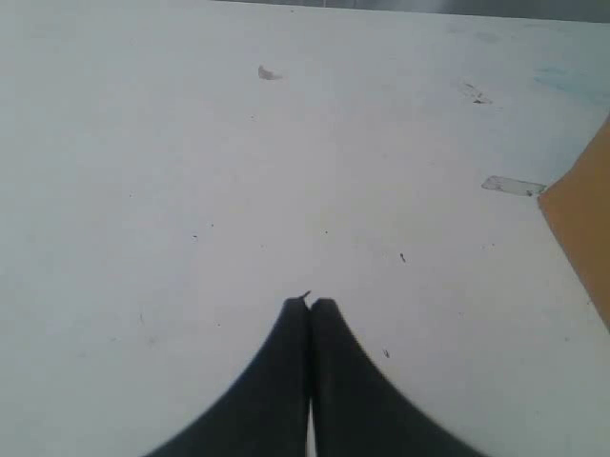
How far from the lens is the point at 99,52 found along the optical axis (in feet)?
1.630

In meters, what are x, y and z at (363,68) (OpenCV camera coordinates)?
(0.066, -0.155, 0.525)

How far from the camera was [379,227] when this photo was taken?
0.333 metres

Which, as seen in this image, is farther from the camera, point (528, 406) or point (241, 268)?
point (241, 268)

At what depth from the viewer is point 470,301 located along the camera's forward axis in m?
0.290

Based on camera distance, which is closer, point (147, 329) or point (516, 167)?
point (147, 329)

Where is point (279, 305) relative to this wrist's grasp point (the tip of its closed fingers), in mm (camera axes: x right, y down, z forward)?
(-16, 25, 155)

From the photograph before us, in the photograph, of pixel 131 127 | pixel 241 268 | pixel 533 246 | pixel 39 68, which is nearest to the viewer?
pixel 241 268

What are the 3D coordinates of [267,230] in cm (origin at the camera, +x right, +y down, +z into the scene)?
(-2.5, 1.6, 32.0)

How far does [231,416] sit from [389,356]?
0.202 meters

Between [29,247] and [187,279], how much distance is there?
0.100 metres

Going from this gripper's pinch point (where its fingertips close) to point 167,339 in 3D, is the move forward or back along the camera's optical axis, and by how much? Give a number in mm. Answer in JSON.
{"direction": "forward", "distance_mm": 131}

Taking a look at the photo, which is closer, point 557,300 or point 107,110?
point 557,300

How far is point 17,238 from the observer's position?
0.966ft

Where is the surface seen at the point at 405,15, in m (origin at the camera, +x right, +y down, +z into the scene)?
(0.141, -0.266, 0.656)

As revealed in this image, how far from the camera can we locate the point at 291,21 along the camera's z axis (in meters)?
0.605

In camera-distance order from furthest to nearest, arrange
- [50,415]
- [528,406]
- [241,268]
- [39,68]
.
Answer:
[39,68] > [241,268] > [528,406] > [50,415]

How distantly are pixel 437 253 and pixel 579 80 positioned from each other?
0.368 metres

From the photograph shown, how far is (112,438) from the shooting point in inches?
8.32

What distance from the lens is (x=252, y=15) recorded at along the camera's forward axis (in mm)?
610

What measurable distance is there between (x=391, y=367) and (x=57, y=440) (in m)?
0.162

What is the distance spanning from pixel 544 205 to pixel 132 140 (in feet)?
1.075

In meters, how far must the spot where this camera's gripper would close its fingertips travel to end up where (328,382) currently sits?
0.041

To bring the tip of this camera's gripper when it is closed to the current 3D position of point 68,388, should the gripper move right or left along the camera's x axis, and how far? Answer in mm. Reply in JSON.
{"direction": "left", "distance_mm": 114}

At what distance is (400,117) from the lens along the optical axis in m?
0.451

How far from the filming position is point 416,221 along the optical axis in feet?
1.121
